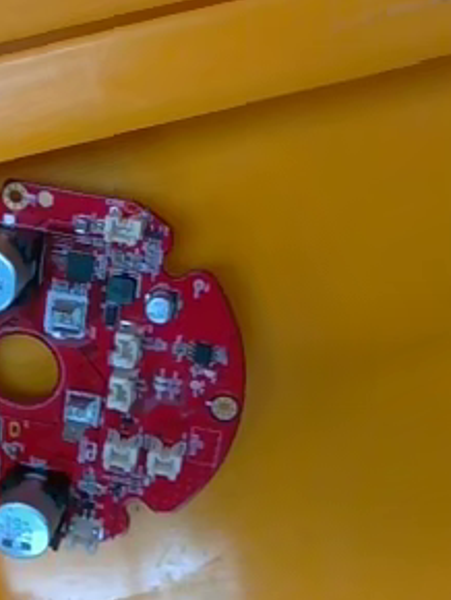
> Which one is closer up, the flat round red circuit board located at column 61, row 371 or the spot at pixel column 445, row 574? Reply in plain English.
Pretty sure it's the flat round red circuit board located at column 61, row 371.
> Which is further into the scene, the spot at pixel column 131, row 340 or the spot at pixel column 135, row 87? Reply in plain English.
The more distant is the spot at pixel column 131, row 340.
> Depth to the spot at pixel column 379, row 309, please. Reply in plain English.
The camera is 20.8 centimetres from the spot at pixel column 379, row 309.
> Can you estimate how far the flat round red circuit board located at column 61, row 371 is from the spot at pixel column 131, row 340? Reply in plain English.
The distance is about 2.3 centimetres.
